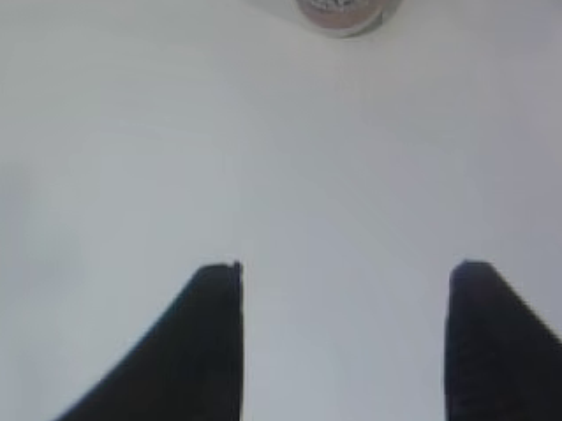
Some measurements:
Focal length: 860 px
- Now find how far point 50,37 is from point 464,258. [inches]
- ~10.0 inches
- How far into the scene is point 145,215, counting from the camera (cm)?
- ~46.1 centimeters
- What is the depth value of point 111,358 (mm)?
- ~455 millimeters
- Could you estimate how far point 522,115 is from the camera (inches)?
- ~17.2 inches
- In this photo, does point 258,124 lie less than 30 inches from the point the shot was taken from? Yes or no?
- Yes
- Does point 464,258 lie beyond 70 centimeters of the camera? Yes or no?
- No
